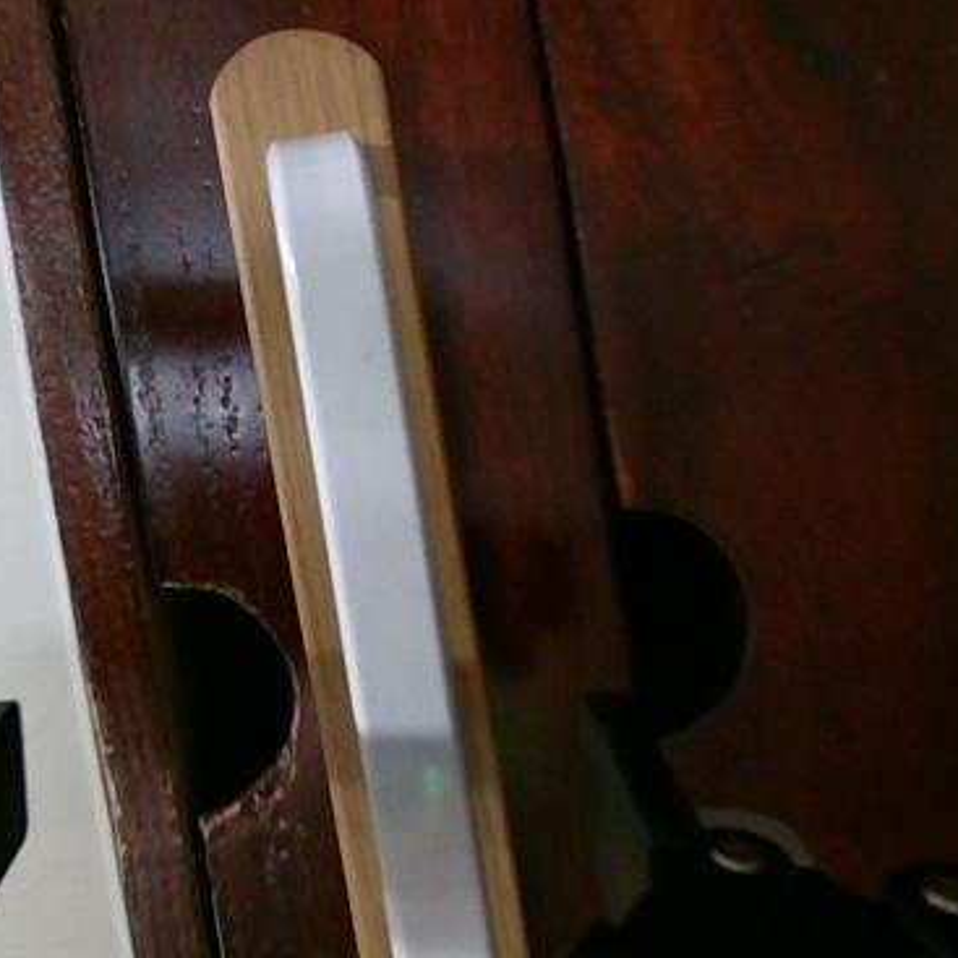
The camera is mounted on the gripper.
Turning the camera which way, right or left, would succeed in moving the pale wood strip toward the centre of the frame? left
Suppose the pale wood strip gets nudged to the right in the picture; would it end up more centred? yes
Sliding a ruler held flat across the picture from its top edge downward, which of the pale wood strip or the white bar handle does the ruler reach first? the pale wood strip
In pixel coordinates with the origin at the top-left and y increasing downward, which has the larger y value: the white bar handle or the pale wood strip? the white bar handle
